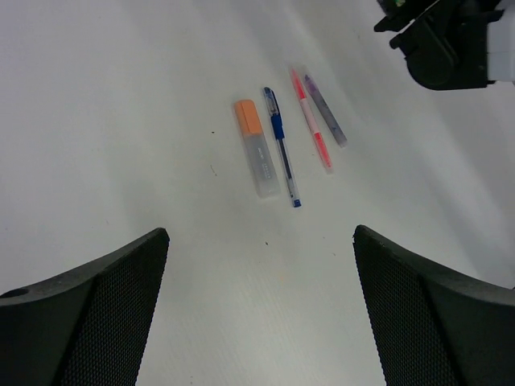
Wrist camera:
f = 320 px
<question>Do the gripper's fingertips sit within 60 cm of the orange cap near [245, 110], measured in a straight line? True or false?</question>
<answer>True</answer>
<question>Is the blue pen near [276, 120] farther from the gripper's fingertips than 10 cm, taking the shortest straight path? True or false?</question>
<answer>True</answer>
